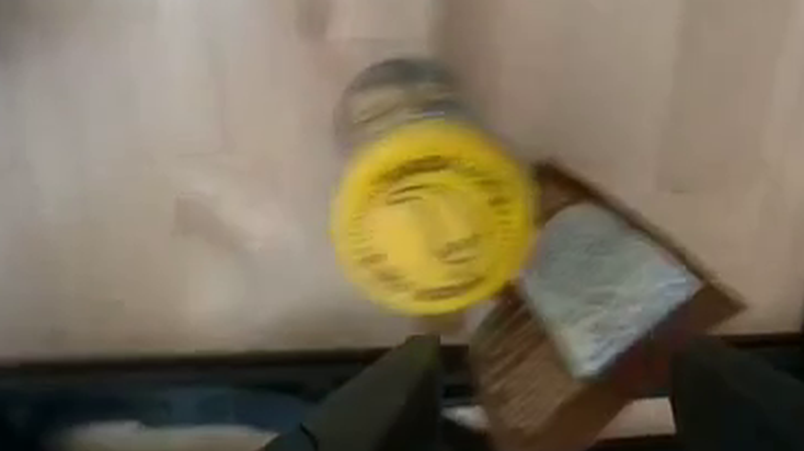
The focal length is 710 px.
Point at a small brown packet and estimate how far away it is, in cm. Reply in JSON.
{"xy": [614, 301], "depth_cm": 20.1}
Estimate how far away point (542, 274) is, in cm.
22.8
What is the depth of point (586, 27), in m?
0.265
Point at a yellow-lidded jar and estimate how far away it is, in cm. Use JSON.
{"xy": [434, 202], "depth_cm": 16.6}
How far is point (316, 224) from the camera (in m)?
0.274
